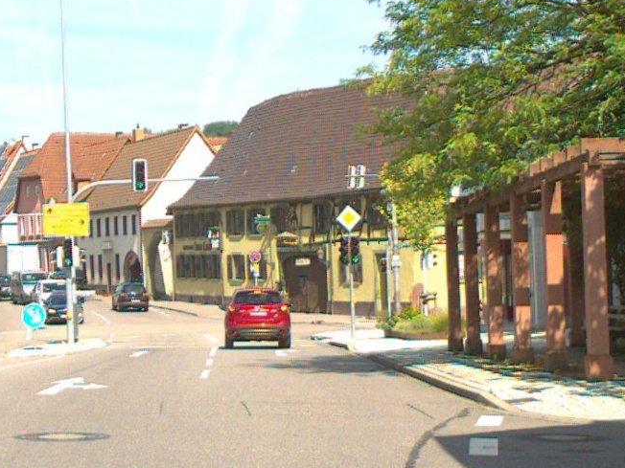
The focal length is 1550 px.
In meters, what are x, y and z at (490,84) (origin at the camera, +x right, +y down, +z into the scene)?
(2.81, -2.26, 24.89)

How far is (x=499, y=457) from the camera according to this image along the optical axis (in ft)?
40.5

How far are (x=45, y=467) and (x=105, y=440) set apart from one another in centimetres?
207

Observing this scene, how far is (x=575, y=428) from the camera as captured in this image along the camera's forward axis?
15.2 meters

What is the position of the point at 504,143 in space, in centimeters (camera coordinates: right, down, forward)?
(318, -144, 2617)

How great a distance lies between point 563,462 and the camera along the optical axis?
11.7 metres

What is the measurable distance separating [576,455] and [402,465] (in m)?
1.82

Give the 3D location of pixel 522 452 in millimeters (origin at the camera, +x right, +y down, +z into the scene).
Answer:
(1684, 1673, 12574)

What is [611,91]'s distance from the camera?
23.2 metres

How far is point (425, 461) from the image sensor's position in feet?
39.3

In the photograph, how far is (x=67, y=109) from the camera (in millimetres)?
53043

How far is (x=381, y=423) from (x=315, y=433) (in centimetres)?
138

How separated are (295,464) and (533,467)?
5.77 ft

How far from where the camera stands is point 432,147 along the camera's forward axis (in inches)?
1006

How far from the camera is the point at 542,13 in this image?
30986 millimetres

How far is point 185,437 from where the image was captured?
1344cm
